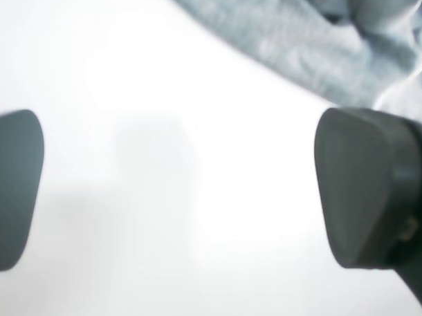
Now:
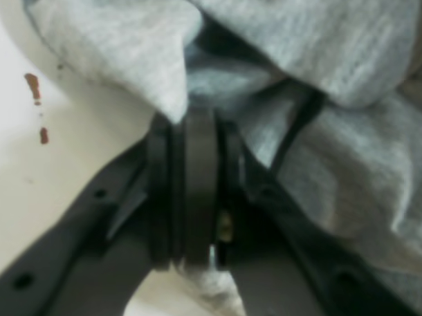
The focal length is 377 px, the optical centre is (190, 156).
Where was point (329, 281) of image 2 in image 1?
on the gripper
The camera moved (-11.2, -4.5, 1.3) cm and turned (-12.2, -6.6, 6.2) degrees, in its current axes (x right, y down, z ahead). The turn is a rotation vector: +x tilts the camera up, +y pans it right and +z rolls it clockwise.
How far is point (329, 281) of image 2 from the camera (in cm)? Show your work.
Match in image 1: it moves with the camera, so can't triangulate
Depth by eye: about 6.2 cm
